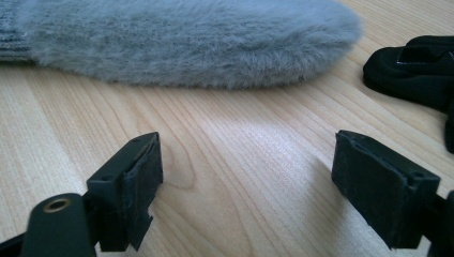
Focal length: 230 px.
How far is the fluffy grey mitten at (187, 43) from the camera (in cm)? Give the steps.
True span: about 15.8 cm
Opposite edges: (27, 43), (353, 43)
Apparent span = 353 - 27 = 326 px
Distance = focal length * true span / apparent span = 230 * 15.8 / 326 = 11.1 cm
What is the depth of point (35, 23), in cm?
10.9
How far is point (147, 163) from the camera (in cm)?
7.4
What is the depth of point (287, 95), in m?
0.124
